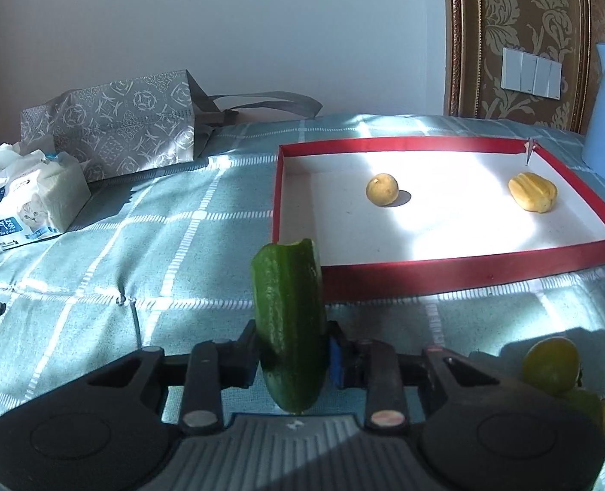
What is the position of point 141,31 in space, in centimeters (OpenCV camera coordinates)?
(-33.8, -45.8, 50.1)

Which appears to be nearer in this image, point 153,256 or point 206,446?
point 206,446

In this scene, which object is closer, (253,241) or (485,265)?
(485,265)

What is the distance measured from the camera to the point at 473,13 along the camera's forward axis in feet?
1.34

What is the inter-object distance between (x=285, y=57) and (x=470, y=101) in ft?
1.23

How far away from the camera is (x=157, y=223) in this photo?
0.925 feet

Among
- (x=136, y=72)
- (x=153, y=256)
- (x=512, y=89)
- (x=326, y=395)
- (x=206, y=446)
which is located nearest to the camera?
(x=206, y=446)

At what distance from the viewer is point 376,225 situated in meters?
0.25

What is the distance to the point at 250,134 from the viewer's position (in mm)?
445

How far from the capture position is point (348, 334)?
0.580 feet

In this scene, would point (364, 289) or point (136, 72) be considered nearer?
point (364, 289)

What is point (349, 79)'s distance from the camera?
1.928 feet

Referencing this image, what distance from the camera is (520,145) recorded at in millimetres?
315

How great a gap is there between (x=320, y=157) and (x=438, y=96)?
1.290 ft

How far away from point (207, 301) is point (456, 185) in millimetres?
250

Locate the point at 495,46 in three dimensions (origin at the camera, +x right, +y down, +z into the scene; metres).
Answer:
(0.378, -0.389, 0.447)

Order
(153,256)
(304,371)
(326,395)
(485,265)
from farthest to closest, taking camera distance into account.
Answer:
(153,256), (485,265), (326,395), (304,371)

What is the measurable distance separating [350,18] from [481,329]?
0.60 m

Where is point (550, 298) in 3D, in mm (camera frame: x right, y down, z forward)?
(178, 37, 176)

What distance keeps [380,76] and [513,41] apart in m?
0.31

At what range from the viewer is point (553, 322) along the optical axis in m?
0.16

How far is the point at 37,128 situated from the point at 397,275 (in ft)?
1.59

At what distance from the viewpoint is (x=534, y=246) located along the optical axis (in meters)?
0.22
